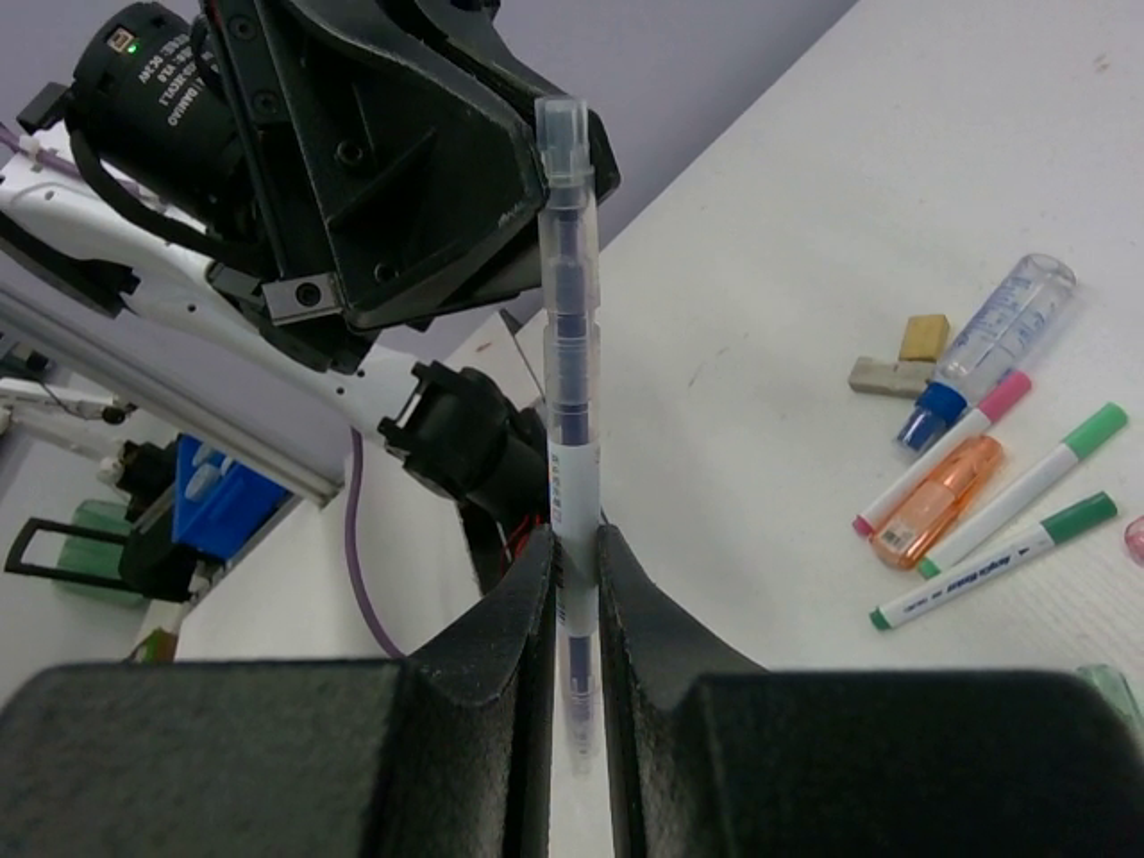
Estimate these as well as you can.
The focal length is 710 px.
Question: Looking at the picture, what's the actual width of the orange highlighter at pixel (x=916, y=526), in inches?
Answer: 1in

